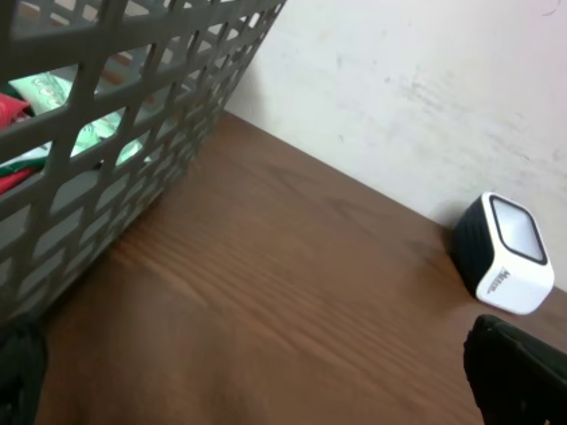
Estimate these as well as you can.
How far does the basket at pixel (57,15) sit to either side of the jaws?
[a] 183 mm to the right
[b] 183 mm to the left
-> [b] 183 mm to the left
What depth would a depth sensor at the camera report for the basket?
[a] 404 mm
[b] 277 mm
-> [a] 404 mm
